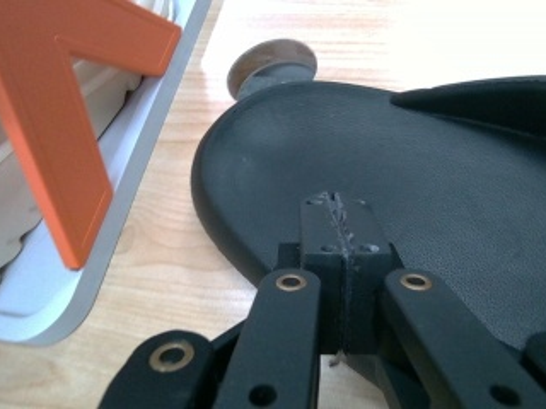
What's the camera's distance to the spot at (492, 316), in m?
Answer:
0.096 meters
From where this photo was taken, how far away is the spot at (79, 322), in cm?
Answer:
16.1 centimeters
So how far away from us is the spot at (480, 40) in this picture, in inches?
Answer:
6.8 inches
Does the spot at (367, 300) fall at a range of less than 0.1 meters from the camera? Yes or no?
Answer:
yes
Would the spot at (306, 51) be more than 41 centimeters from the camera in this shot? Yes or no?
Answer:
no
